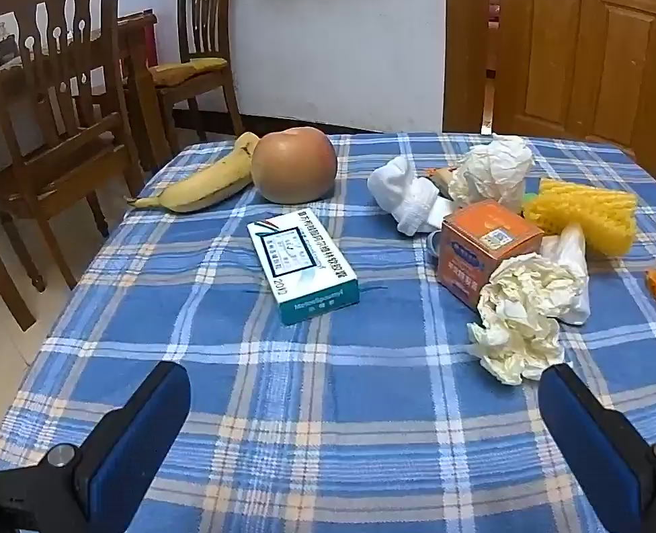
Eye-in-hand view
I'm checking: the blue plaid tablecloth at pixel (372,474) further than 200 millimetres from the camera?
no
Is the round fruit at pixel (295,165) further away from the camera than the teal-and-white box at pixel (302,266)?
yes
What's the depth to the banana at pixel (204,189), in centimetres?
34.2 centimetres
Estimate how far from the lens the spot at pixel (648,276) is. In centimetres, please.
22.9 centimetres
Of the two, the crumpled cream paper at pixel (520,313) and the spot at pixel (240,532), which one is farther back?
the crumpled cream paper at pixel (520,313)
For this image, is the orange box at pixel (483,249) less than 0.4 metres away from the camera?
yes
